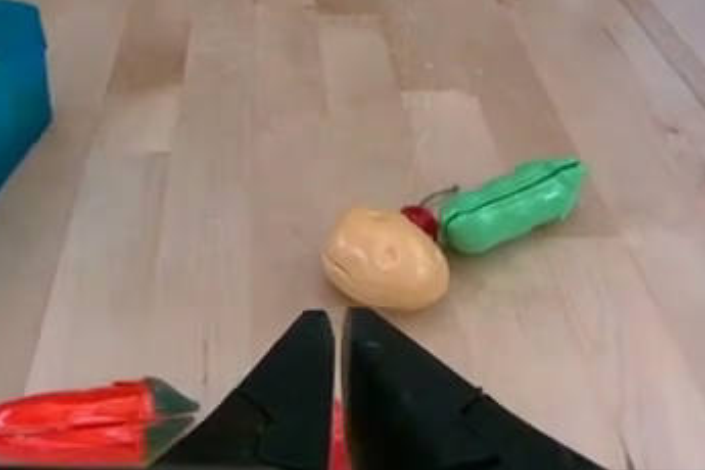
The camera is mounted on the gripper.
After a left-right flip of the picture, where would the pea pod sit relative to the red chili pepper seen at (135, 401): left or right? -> left
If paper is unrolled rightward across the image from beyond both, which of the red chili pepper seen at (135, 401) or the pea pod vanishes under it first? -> the red chili pepper
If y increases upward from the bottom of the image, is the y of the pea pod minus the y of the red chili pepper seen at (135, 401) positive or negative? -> positive
